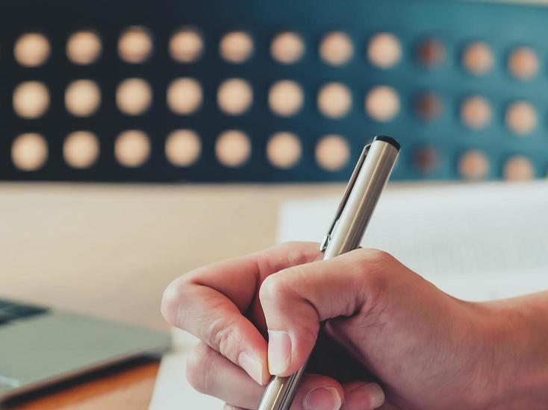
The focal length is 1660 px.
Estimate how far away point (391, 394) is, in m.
0.513
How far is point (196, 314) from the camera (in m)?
0.503
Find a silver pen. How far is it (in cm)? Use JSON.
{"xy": [331, 247], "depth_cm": 50.8}
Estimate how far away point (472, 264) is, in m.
0.656
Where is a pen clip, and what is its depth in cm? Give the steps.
Pixel: (345, 197)
Opposite edges: (322, 250), (370, 142)
Size in pixels = sqrt((370 - 322)**2 + (250 - 142)**2) = 118 px
Physical size ~ 3.6 cm
Depth = focal length * physical size / size in pixels = 1660 * 3.6 / 118 = 50.6 cm
